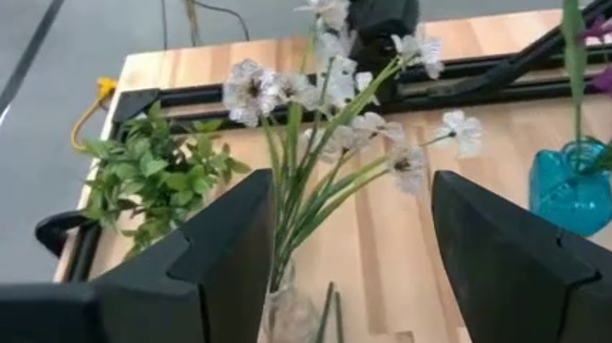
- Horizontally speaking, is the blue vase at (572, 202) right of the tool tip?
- Yes.
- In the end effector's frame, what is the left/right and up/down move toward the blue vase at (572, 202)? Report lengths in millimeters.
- 252 mm right, 192 mm down.
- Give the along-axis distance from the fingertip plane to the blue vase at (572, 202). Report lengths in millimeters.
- 308 mm.
